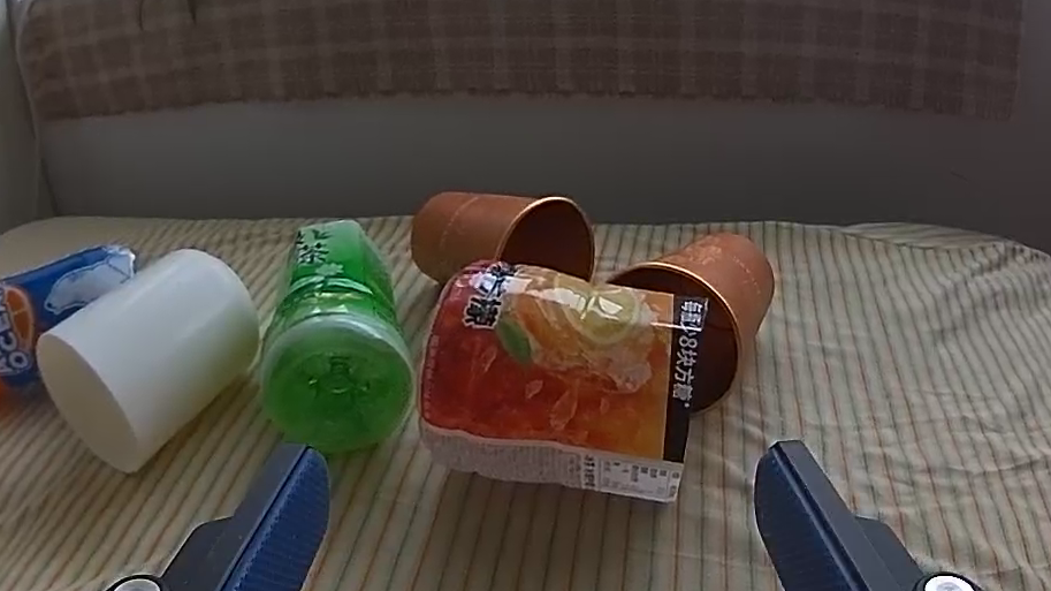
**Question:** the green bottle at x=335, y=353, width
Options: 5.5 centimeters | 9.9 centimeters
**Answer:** 5.5 centimeters

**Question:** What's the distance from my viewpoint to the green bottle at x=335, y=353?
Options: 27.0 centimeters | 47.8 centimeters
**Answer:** 27.0 centimeters

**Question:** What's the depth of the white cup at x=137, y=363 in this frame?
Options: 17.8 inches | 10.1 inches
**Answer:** 10.1 inches

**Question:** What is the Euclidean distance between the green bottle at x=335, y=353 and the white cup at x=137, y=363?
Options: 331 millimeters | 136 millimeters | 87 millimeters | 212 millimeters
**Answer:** 87 millimeters

